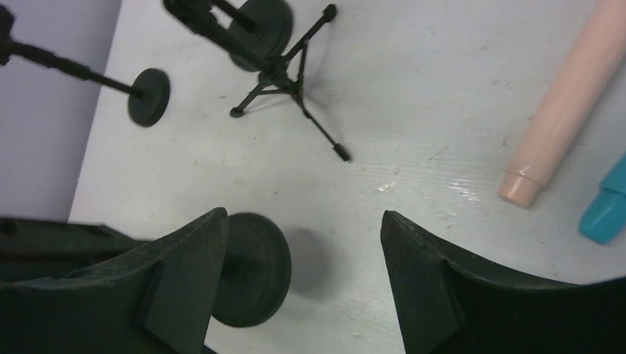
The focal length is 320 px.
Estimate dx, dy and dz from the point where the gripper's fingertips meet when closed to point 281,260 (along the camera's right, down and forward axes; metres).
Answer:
(-0.024, 0.060, 0.147)

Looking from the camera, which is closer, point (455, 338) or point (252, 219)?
point (455, 338)

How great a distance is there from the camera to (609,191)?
0.751 feet

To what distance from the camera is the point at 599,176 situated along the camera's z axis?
0.249 meters

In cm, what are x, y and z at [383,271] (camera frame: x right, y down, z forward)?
(7.4, 9.6, 32.4)

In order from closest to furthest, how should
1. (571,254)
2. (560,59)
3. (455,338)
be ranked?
1. (455,338)
2. (571,254)
3. (560,59)

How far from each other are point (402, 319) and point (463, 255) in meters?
0.040

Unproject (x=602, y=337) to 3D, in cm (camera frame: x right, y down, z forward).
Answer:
(3.8, 2.1, 4.2)

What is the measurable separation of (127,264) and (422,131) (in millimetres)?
300

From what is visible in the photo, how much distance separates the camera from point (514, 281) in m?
0.068

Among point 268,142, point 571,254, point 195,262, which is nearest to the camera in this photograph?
point 195,262

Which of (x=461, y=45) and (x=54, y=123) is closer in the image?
(x=461, y=45)

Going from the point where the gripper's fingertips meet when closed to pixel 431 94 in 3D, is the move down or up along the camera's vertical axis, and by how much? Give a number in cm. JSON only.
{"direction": "up", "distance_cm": 10.2}

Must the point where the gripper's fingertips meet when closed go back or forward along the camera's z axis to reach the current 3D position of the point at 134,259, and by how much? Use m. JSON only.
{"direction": "back", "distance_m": 0.062}

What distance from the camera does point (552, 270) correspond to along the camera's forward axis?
255 mm

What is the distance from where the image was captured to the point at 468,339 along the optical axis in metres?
0.070

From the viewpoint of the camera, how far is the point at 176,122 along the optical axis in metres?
0.541

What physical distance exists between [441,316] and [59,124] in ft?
2.787

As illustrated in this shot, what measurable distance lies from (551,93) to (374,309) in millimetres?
249

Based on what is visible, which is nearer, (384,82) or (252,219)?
(252,219)

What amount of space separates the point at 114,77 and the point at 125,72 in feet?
0.133

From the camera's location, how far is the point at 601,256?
0.241 m

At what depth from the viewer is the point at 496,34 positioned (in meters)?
0.304

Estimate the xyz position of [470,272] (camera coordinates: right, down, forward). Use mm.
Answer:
(39, 23, 77)

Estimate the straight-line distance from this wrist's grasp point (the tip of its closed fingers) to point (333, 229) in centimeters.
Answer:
21.8

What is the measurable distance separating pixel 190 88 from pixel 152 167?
0.151 meters

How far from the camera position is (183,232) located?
0.110 meters
